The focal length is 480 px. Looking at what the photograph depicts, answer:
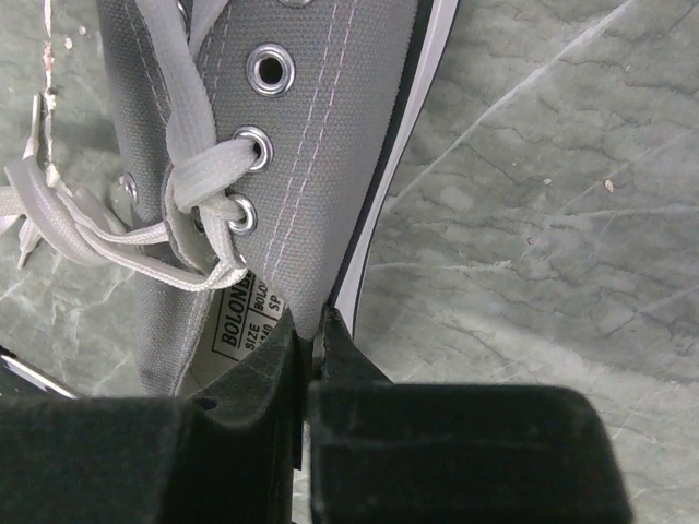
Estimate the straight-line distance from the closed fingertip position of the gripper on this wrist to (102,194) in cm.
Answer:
10.9

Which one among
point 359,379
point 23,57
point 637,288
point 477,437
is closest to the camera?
point 477,437

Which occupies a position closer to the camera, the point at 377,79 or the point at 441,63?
the point at 377,79

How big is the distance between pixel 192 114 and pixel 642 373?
0.497ft

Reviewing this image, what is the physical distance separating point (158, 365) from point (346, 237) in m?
0.080

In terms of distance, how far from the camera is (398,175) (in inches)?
5.77

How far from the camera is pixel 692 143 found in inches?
4.68

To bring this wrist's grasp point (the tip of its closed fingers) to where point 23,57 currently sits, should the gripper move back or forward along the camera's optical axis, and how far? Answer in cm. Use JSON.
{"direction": "forward", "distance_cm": 2.1}

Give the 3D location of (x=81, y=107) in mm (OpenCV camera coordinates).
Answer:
(-100, -58, 172)

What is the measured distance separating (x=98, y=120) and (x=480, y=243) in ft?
0.473

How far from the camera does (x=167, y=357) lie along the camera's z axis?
14.8 cm

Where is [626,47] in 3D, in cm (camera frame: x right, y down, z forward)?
(6.6, -5.1, 11.4)

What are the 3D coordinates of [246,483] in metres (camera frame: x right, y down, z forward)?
(-0.012, 0.025, 0.052)

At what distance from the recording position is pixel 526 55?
0.121 m

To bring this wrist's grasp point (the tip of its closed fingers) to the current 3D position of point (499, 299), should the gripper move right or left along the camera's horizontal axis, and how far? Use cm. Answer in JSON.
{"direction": "right", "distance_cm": 5.9}

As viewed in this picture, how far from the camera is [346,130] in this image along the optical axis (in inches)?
3.77

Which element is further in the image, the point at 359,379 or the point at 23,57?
the point at 23,57

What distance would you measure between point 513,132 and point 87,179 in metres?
0.162

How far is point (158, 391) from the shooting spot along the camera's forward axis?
0.152m

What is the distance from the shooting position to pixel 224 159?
96mm

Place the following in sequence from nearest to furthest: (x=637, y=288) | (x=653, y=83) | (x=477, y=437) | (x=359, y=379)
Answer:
(x=477, y=437) → (x=359, y=379) → (x=653, y=83) → (x=637, y=288)

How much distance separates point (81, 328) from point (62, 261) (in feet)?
0.129

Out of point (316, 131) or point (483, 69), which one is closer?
point (316, 131)

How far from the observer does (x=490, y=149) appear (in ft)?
0.441

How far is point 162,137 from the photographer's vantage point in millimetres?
115

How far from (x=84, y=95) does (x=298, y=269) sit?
0.404 feet

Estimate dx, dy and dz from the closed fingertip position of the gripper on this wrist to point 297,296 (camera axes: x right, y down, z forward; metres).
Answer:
(-0.001, -0.010, -0.039)
